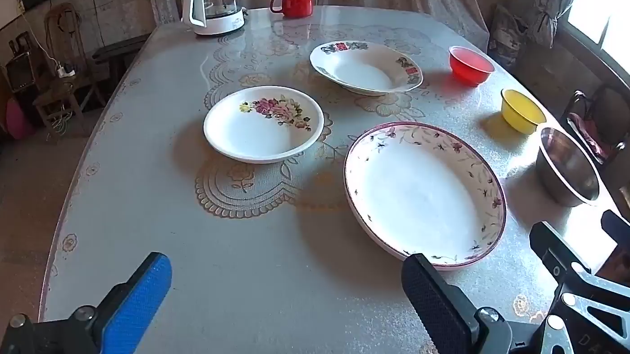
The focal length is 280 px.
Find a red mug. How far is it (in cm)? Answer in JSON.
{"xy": [293, 1], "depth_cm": 65.4}
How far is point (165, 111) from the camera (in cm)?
41.3
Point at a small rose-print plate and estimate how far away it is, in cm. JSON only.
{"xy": [263, 124], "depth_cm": 37.2}
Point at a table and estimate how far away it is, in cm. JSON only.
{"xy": [243, 286], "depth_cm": 23.3}
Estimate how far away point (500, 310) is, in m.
0.19
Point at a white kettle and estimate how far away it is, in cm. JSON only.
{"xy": [214, 2], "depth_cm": 55.9}
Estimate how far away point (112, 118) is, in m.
0.41
